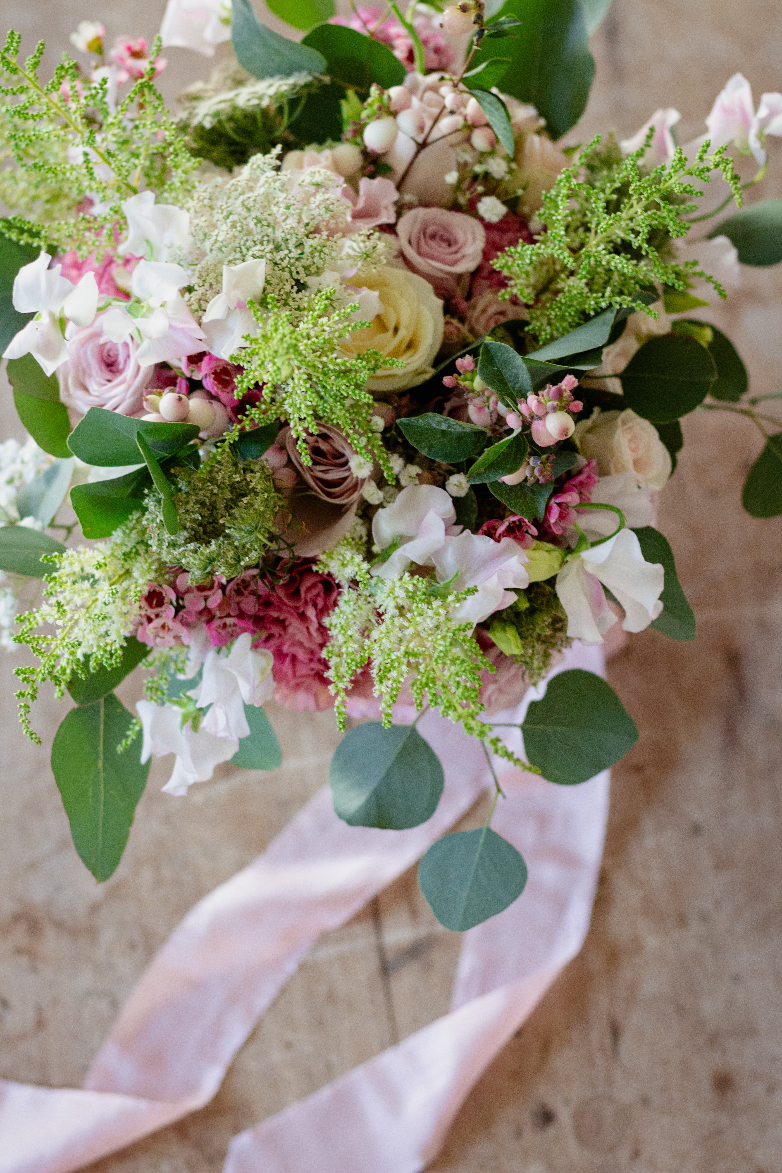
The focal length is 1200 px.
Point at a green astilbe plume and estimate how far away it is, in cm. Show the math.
Pixel: (610, 236)
Edges: (525, 304), (722, 147)
Size in pixels = √((722 - 525)² + (304 - 147)²) = 252 px
Real size ≈ 9.8 cm
Distance from the camera = focal length · real size / size in pixels = 1200 · 9.8 / 252 = 46.7 cm
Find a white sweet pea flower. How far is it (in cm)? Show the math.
Pixel: (618, 580)
Edges: (568, 618), (655, 562)
Size in pixels = √((655 - 568)² + (618 - 562)²) = 103 px
Real size ≈ 4.0 cm
Distance from the camera = focal length · real size / size in pixels = 1200 · 4.0 / 103 = 46.6 cm
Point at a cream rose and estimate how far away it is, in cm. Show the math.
Pixel: (400, 329)
Edges: (398, 389), (402, 269)
Size in pixels = √((402 - 398)² + (389 - 269)²) = 120 px
Real size ≈ 4.7 cm
Distance from the camera = focal length · real size / size in pixels = 1200 · 4.7 / 120 = 47.0 cm
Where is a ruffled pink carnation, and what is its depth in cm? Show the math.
Pixel: (298, 635)
Edges: (297, 562), (299, 711)
Size in pixels = √((299 - 297)² + (711 - 562)²) = 149 px
Real size ≈ 6.1 cm
Distance from the camera = focal length · real size / size in pixels = 1200 · 6.1 / 149 = 49.1 cm
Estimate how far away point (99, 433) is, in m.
0.444
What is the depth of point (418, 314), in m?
0.472
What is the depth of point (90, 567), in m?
0.447
